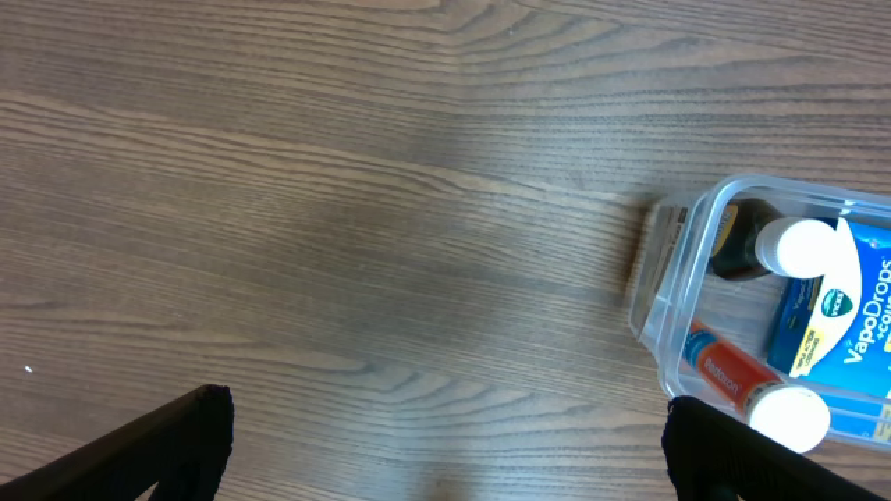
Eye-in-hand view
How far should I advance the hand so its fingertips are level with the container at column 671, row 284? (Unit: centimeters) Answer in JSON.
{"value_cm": 15.4}

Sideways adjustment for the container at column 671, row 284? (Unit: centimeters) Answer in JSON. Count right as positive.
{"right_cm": 13.0}

